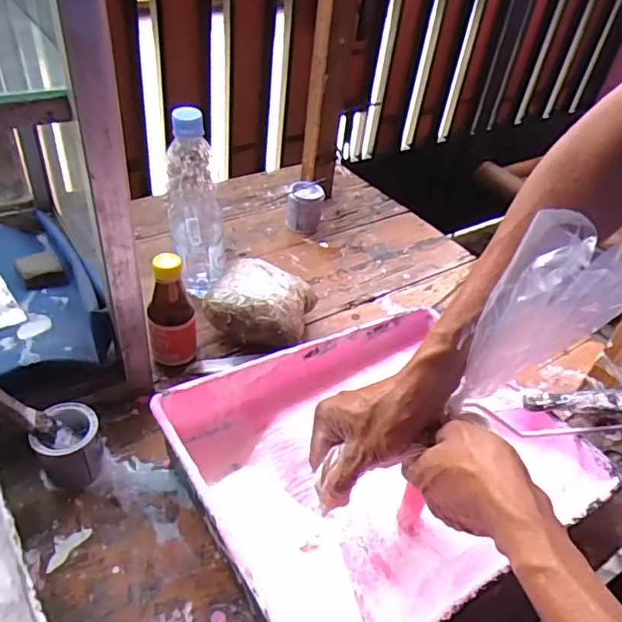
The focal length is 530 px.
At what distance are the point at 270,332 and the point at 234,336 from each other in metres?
0.054

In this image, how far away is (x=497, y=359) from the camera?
14.52 inches

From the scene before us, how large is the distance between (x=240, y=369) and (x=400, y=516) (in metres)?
0.199

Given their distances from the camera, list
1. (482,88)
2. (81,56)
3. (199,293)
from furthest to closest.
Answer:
(482,88), (199,293), (81,56)

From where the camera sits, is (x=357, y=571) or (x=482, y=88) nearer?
(x=357, y=571)

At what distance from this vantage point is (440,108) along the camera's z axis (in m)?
1.814

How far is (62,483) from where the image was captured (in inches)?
19.14

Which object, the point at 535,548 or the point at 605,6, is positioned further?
the point at 605,6

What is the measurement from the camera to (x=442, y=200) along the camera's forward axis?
2.093 m

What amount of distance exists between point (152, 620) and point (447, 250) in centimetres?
66.3

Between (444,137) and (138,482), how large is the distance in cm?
174.8

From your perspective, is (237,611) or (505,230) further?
(237,611)

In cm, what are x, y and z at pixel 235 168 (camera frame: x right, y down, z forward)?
(-28.0, -52.7, 196.8)

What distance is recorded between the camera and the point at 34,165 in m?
0.730

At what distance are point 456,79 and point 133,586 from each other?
1.789 meters

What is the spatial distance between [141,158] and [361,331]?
0.878 metres

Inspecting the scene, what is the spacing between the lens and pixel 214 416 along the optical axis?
0.533 meters

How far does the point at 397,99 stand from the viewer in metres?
1.708

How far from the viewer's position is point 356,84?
147.2 cm

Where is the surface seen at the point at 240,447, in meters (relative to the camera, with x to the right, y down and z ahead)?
(-0.072, 0.137, 0.533)

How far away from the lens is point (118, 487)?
492mm

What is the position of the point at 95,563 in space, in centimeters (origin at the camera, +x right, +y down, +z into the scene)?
(-18.0, 21.2, 43.6)

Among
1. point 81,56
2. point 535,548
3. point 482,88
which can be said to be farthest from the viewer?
point 482,88
